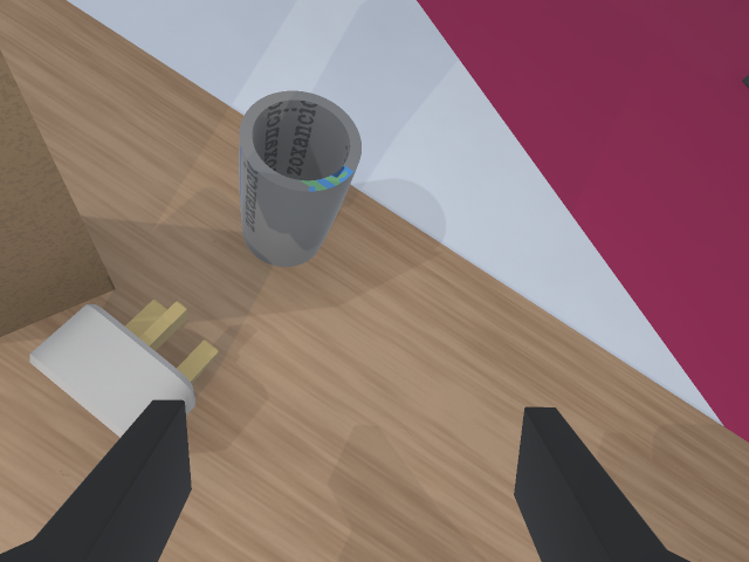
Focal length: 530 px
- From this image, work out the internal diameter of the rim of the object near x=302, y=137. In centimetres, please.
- 3.0 centimeters
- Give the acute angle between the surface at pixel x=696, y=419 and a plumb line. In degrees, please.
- 89 degrees
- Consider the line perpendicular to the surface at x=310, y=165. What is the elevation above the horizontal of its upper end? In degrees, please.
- 3 degrees
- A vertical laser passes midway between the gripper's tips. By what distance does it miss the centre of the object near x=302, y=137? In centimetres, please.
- 9.2 centimeters
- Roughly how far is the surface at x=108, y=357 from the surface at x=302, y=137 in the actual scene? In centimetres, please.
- 9.3 centimeters
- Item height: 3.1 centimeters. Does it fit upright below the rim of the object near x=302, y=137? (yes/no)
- yes
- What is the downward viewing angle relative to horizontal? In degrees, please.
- 62 degrees
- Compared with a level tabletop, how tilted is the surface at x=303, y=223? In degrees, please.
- 88 degrees
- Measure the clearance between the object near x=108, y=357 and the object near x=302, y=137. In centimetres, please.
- 3.7 centimeters
